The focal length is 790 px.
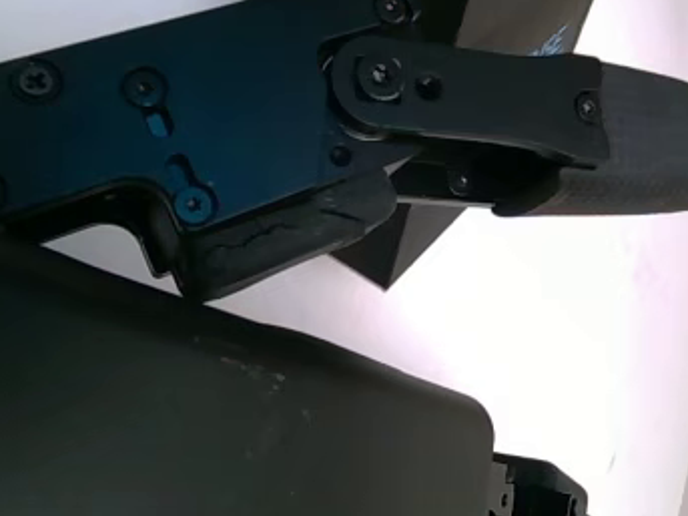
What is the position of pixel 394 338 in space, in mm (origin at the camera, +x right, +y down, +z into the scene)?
(15, 23, 235)

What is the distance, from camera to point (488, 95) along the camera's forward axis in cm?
8.9

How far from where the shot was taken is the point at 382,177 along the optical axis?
87 mm

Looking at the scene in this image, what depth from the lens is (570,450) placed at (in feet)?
1.106

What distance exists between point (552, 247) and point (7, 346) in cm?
27.3

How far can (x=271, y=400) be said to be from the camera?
0.073 metres

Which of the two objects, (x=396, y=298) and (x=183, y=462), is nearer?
(x=183, y=462)

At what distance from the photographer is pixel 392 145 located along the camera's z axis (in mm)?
87

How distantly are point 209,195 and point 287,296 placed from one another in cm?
12.3

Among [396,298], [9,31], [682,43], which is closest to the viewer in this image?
[9,31]

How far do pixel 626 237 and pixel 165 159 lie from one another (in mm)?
327

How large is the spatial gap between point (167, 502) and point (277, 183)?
0.105ft

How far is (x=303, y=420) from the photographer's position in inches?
2.99

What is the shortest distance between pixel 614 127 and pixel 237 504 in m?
0.062

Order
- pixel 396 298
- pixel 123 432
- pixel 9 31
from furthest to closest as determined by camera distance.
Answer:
pixel 396 298
pixel 9 31
pixel 123 432

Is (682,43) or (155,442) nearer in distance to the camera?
(155,442)

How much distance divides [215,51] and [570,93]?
1.67 inches

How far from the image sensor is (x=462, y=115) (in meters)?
0.087

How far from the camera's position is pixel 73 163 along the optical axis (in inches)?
2.95

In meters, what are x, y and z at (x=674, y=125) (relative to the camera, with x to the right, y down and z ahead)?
(0.044, -0.018, 0.100)

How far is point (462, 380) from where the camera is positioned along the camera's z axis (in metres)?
0.266

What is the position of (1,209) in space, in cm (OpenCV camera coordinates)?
(-3.0, -0.4, 7.3)
